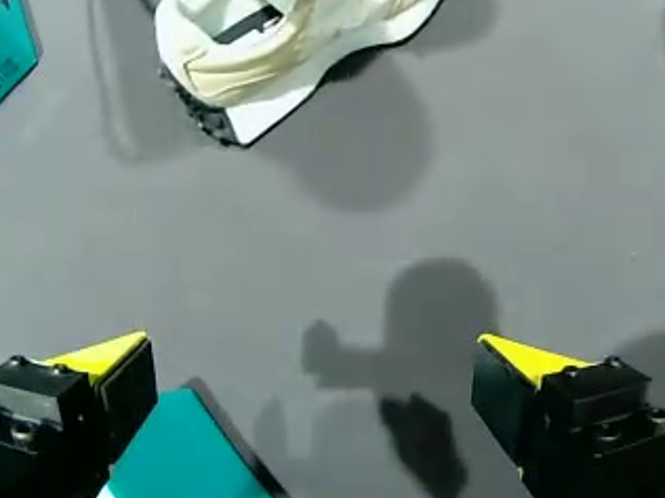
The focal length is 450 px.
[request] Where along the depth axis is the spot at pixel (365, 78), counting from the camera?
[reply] 33.2 cm from the camera.
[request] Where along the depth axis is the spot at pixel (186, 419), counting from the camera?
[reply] 27.1 cm from the camera.
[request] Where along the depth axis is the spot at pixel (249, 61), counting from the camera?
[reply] 27.3 cm from the camera.
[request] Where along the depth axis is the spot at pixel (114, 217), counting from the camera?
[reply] 34.2 cm from the camera.
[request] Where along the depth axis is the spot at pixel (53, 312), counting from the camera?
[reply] 33.4 cm from the camera.
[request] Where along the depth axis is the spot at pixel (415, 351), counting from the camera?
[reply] 28.8 cm from the camera.
